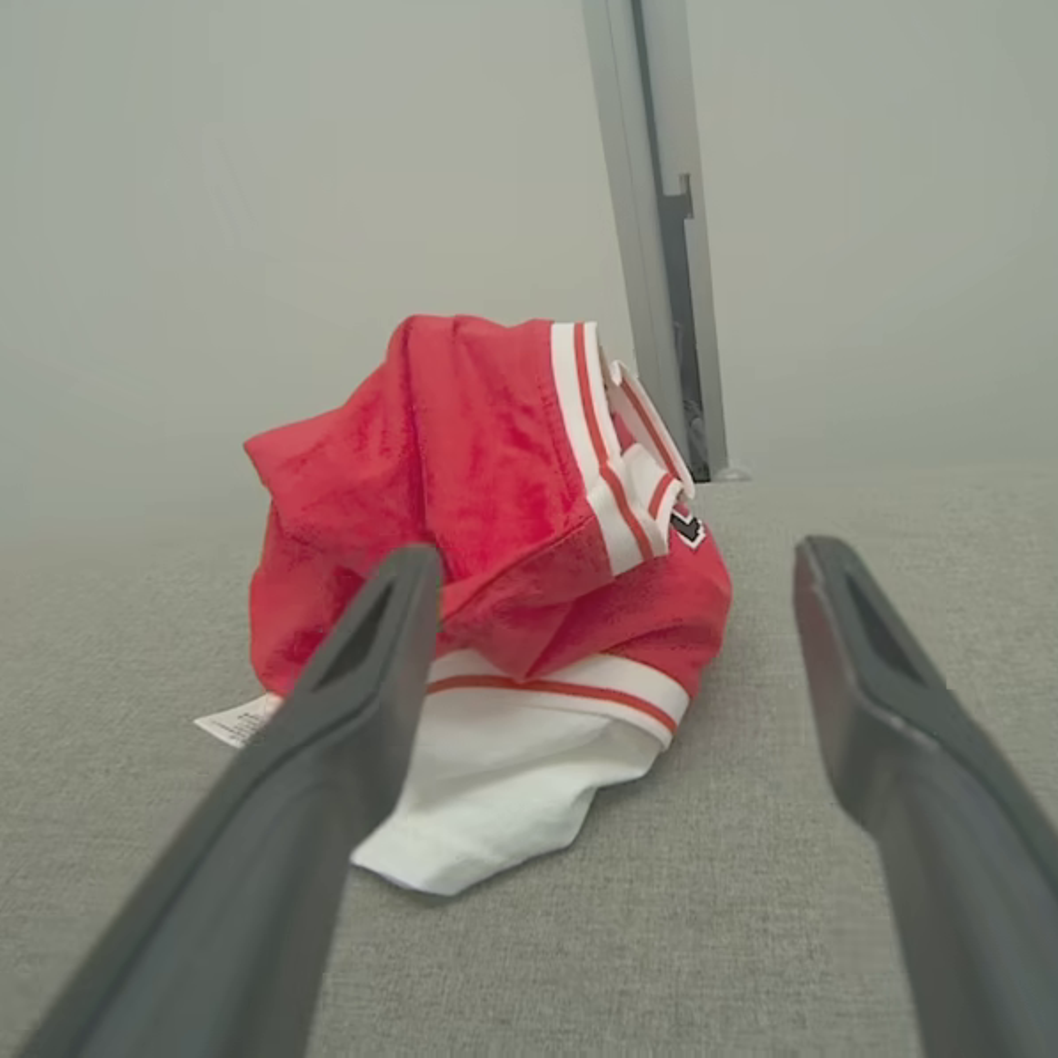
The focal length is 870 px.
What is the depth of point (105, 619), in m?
0.424
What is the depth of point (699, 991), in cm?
20.8
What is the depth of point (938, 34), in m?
0.606
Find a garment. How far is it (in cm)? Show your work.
Position in the image: (520, 474)
Opposite edges: (362, 383), (596, 795)
Size in the image = √((596 - 362)² + (795 - 383)²) = 474 px
Physical size ≈ 14.7 cm
Depth = focal length × physical size / size in the image = 870 × 14.7 / 474 = 27.0 cm
